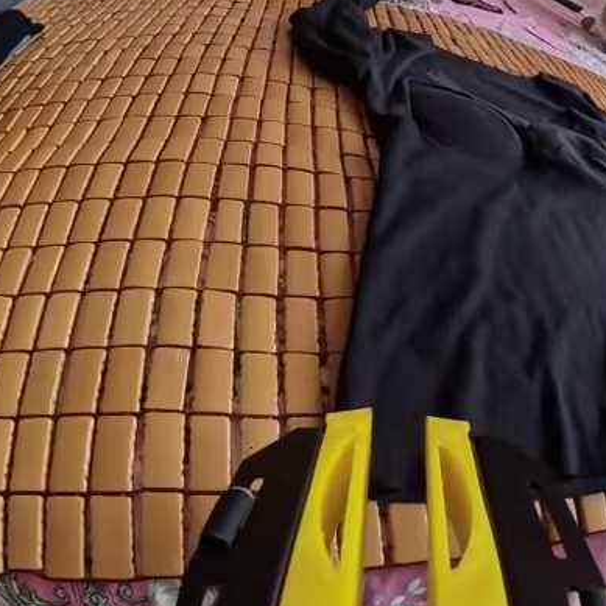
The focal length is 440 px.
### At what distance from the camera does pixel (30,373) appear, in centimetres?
Pixel (30,373) sits about 27.0 centimetres away.

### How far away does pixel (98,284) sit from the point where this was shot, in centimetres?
It's about 31.5 centimetres away.

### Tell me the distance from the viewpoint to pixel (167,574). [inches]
That's 8.0 inches.

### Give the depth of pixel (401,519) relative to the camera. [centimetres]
Its depth is about 22.5 centimetres.

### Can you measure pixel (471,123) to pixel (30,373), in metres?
It comes to 0.484 metres.

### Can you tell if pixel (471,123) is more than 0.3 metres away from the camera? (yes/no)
Yes

